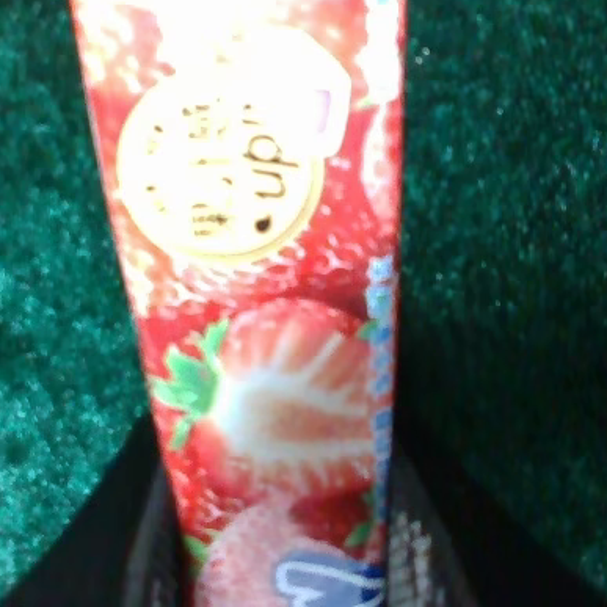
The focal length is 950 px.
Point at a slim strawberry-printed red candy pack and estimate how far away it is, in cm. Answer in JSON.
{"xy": [242, 54], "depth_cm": 7.5}
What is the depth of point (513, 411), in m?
0.120
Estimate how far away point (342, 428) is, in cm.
9.3
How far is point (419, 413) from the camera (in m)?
0.120
